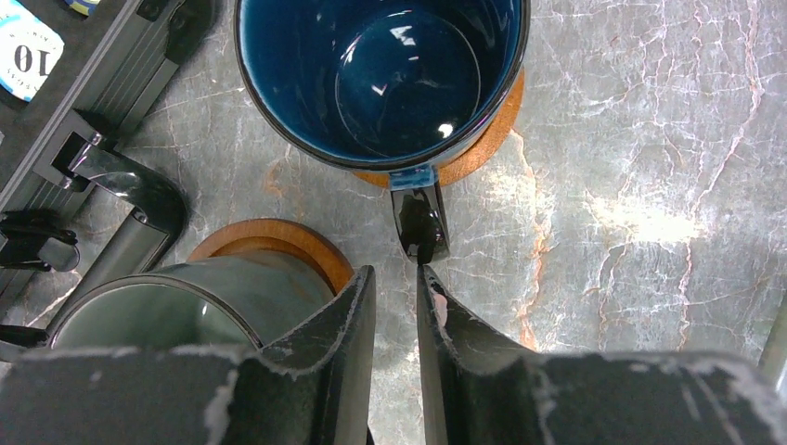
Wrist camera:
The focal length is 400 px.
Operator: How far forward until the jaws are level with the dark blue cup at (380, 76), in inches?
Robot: roughly 4.0 inches
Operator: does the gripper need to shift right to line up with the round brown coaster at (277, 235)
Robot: no
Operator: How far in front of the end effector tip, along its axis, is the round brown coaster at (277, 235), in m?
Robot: roughly 0.051 meters
